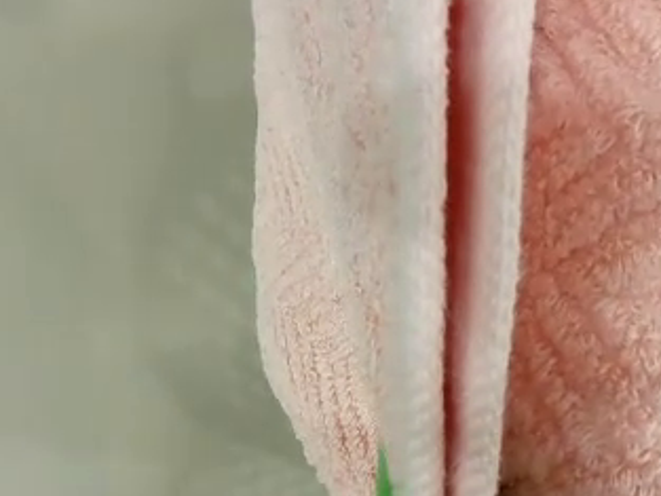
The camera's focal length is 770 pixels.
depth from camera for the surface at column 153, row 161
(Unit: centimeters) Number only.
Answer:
48
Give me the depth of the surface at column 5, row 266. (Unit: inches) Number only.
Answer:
19
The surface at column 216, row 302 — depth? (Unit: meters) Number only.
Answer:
0.52
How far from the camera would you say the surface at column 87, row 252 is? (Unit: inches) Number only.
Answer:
19
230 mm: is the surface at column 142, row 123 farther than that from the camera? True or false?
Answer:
True
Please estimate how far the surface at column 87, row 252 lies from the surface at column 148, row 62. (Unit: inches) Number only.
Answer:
5
